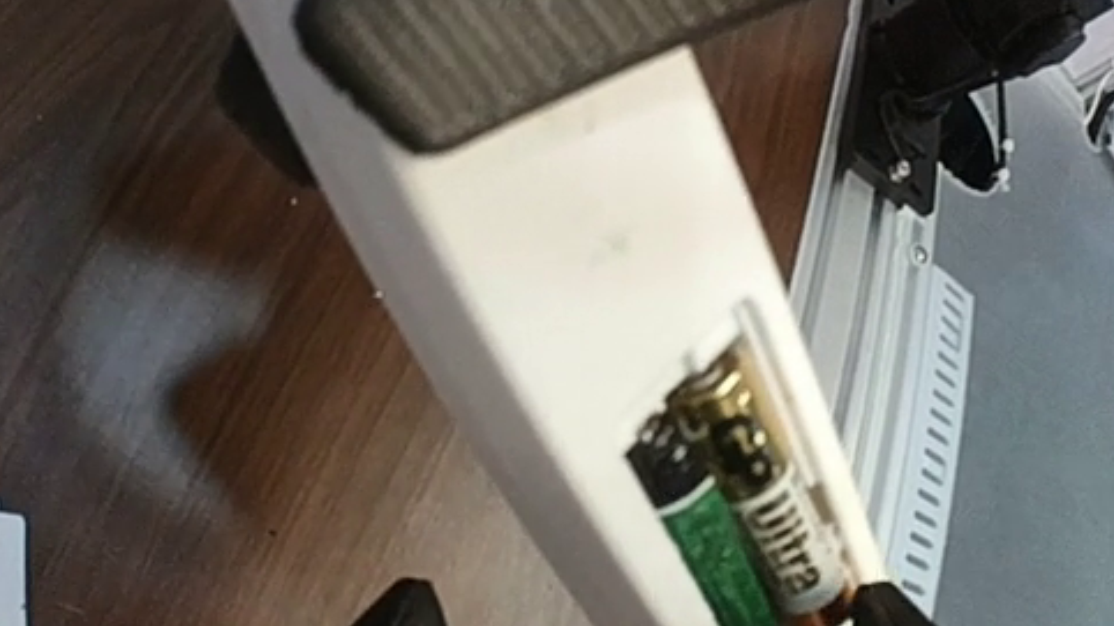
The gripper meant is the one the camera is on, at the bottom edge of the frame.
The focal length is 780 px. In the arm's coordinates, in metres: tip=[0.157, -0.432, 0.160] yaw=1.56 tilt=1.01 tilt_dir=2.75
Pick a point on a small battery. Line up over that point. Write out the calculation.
Small battery: pixel (722, 414)
Where the gripper would land: (645, 623)
Error right in the image ~ -0.006 m (measured in the arm's xy plane; from this camera angle, the point appears right of the landing spot)
Error up in the image ~ 0.023 m
Image right, in the arm's axes = (cos(yaw), sin(yaw)) = (cos(1.56), sin(1.56)) = (0.011, 1.000)
Image up, in the arm's axes = (-sin(yaw), cos(yaw)) = (-1.000, 0.011)
Move = error right * image right + error up * image up = -0.006 * (0.011, 1.000) + 0.023 * (-1.000, 0.011) = (-0.023, -0.006) m
Goal = tip + move = (0.157, -0.432) + (-0.023, -0.006) = (0.134, -0.438) m
Length of the move = sqrt((-0.023)**2 + (-0.006)**2) = 0.024 m
Lined up to begin with (within 0.02 m)? 0.024 >= 0.02, so no
